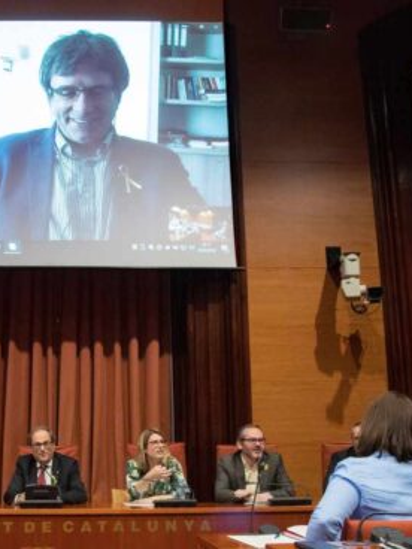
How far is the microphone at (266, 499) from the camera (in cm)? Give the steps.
Edges: (257, 480), (257, 531)
Real size across the line of sight: about 24.6 cm
Size in the image = 531 - 480 = 51 px
Focal length: about 770 px
Distance from the camera = focal length * real size / size in the image = 770 * 24.6 / 51 = 371.4 cm
